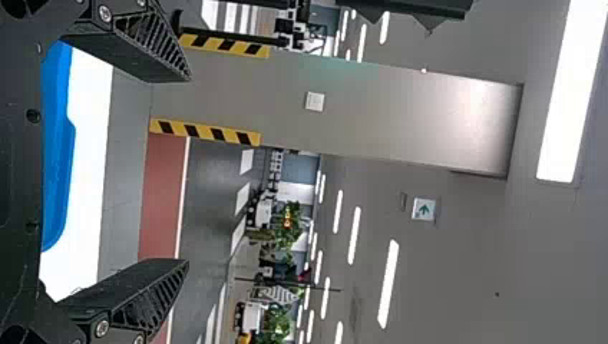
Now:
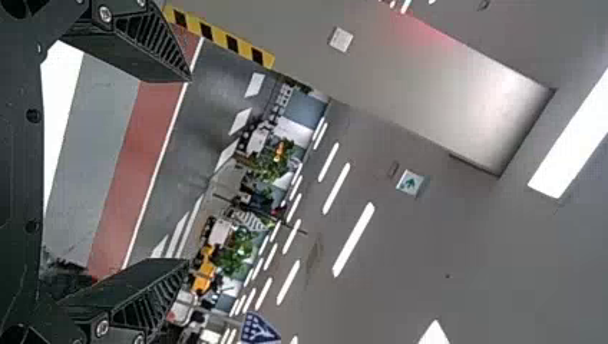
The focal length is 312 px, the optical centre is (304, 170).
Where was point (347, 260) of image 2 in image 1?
[389, 305]
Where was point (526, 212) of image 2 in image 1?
[547, 205]
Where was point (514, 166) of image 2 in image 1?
[515, 165]
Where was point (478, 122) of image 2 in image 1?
[465, 134]
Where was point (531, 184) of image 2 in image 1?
[539, 176]
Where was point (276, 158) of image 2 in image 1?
[286, 223]
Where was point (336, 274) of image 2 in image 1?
[383, 325]
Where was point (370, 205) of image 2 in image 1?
[393, 243]
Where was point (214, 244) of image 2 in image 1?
[249, 331]
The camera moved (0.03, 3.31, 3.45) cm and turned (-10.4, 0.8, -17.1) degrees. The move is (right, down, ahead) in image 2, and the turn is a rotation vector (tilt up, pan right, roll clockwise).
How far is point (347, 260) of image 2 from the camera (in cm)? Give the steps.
Match in image 1: (389, 305)
Lens distortion: small
Without the rotation = (389, 305) rotated by (10.4, -0.8, 17.1) degrees = (347, 259)
Shift in y = 259 - 260 = -1 px, too small to triangulate
Depth by eye ~ 460.1 cm
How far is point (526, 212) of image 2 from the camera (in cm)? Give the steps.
Match in image 1: (547, 205)
Lens distortion: small
Without the rotation = (547, 205) rotated by (10.4, -0.8, 17.1) degrees = (522, 216)
Shift in x = 522 - 526 = -4 px, too small to triangulate
Depth by eye ~ 198.9 cm
